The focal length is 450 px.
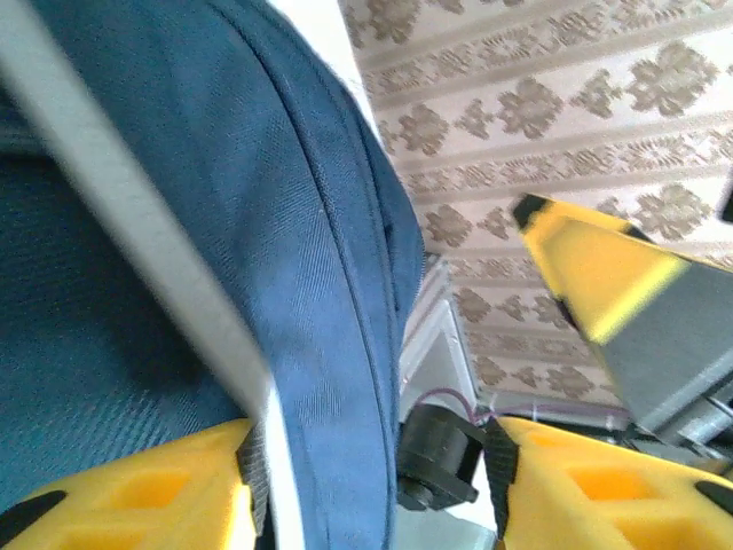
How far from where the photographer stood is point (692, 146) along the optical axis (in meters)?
0.447

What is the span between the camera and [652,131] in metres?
0.457

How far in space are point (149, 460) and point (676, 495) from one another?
0.079 meters

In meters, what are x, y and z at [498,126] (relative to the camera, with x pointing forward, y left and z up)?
(0.529, -0.153, 0.177)

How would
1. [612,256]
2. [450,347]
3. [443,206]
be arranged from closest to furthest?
1. [612,256]
2. [443,206]
3. [450,347]

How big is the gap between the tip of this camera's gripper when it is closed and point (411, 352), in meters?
0.517

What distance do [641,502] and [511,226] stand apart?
56.3 cm

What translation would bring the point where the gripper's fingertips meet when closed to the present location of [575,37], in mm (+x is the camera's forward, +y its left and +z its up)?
(350, -204, 274)

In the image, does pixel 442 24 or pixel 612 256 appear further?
pixel 442 24

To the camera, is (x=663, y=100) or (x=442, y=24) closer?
(x=663, y=100)

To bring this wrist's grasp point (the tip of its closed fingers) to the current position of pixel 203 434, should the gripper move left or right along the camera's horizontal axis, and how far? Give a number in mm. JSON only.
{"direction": "left", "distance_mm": 32}

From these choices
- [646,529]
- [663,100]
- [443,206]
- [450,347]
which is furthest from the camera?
[450,347]

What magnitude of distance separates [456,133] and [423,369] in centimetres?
32.2

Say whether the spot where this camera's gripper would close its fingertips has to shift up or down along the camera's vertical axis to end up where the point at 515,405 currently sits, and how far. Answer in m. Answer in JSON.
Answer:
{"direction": "down", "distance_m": 0.182}

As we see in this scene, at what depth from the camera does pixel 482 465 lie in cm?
39.3

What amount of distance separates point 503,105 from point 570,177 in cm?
11.5

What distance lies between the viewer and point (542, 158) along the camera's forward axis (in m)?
0.525

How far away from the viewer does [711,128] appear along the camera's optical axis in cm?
43.2

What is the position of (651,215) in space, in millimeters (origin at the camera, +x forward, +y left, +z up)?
(502, -319, 68)

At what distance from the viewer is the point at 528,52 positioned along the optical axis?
47.2cm

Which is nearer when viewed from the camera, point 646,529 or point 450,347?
point 646,529

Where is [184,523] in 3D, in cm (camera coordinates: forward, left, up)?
(5.6, 2.4, -3.2)

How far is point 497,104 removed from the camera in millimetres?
517

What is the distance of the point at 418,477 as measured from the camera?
37.3 centimetres

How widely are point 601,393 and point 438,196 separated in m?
0.393

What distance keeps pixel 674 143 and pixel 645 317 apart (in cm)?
42.2

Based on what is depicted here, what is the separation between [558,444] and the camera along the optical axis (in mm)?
76
